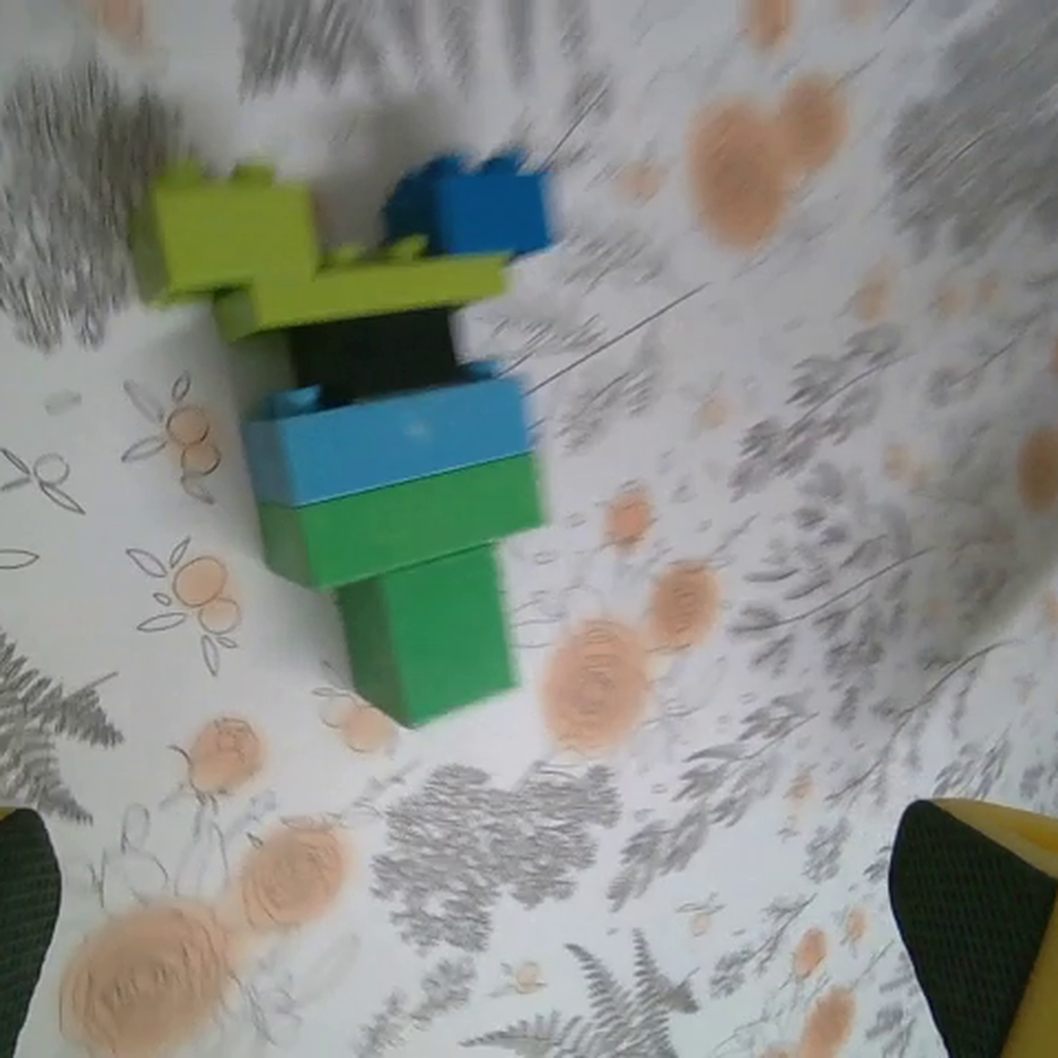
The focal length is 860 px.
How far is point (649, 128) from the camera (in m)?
0.261
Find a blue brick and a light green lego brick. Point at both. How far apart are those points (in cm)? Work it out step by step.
Blue brick: pixel (494, 208), depth ~ 20.2 cm
Light green lego brick: pixel (375, 287), depth ~ 18.9 cm
Gap in the image plane ~ 3.5 cm
Depth gap = 20.2 - 18.9 = 1.3 cm
Distance = sqrt(gap in the image plane**2 + depth gap**2) = sqrt(3.5**2 + 1.3**2) = 3.7 cm
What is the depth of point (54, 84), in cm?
18.3
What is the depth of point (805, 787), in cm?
32.4
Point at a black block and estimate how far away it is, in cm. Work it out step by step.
Location: (366, 358)
Opposite edges: (295, 369), (452, 345)
Size in the image = sqrt((452 - 295)**2 + (369 - 345)**2) = 159 px
True size ~ 3.7 cm
Depth = focal length * true size / size in the image = 860 * 3.7 / 159 = 20.0 cm
